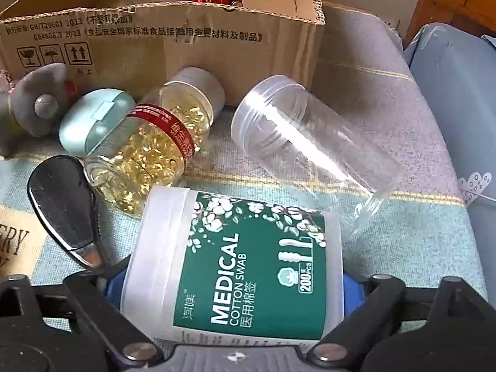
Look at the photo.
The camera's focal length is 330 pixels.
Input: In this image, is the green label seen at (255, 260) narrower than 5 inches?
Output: yep
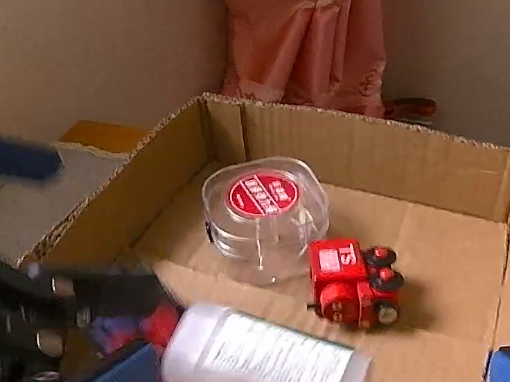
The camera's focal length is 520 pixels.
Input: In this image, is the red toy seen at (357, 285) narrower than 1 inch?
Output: nope
